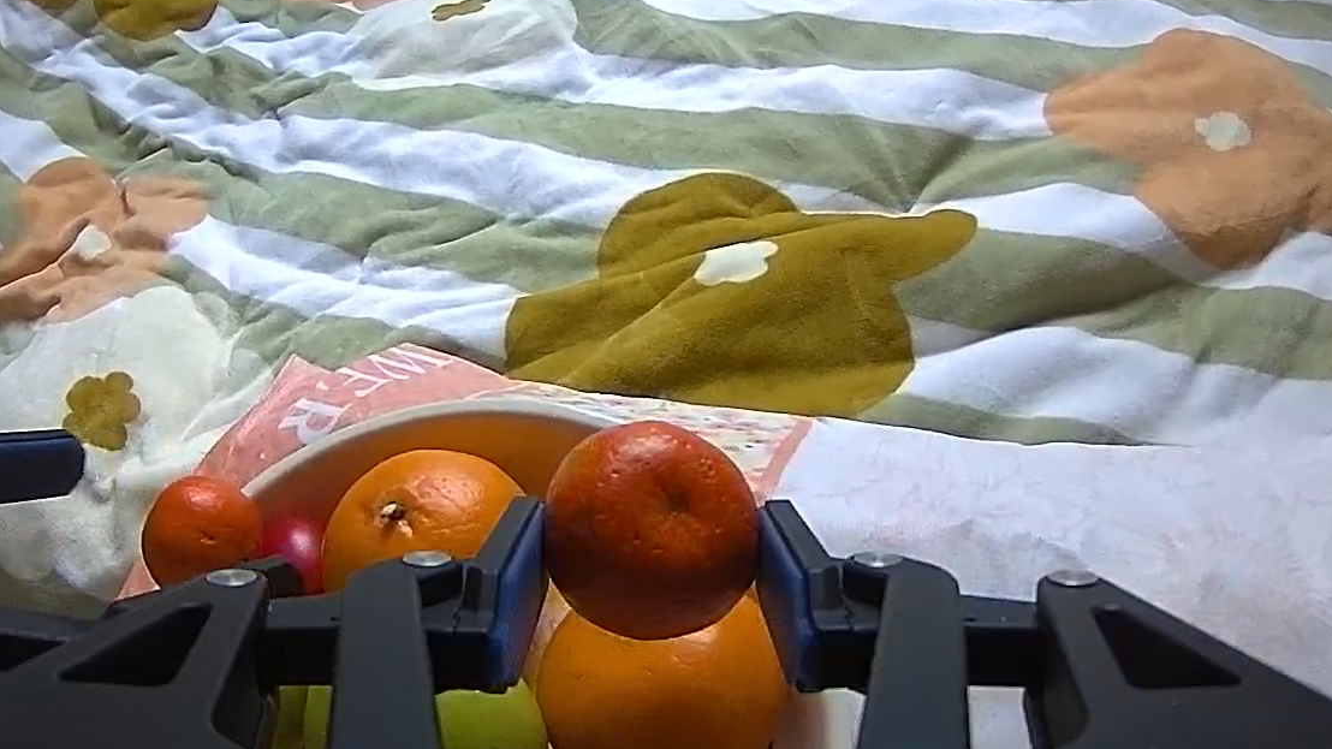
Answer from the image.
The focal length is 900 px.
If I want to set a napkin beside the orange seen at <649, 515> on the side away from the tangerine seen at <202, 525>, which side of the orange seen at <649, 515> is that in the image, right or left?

right

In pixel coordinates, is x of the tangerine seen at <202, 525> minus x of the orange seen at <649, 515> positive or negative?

negative

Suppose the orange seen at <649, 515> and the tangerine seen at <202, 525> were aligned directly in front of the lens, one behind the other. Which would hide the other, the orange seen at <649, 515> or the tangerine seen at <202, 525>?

the orange

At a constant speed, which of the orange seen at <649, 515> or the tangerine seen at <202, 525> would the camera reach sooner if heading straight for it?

the orange

